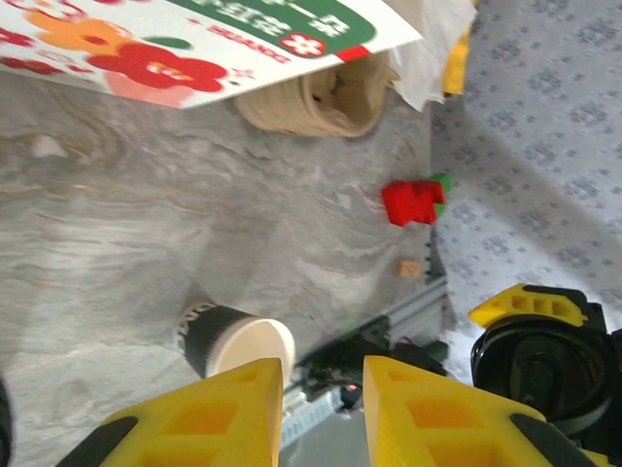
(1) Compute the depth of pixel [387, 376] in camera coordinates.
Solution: 3.1 inches
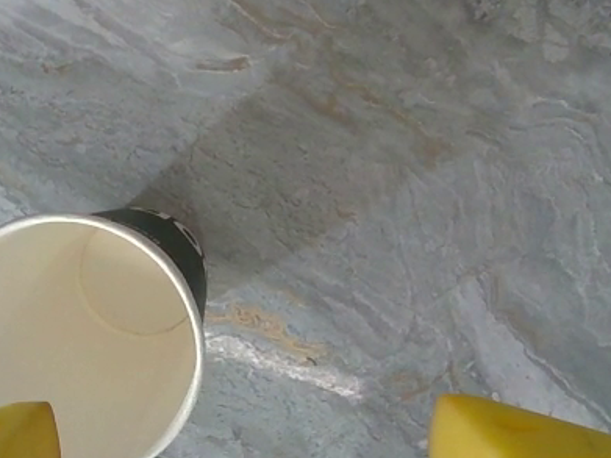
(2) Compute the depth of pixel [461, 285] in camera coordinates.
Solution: 11.8 inches
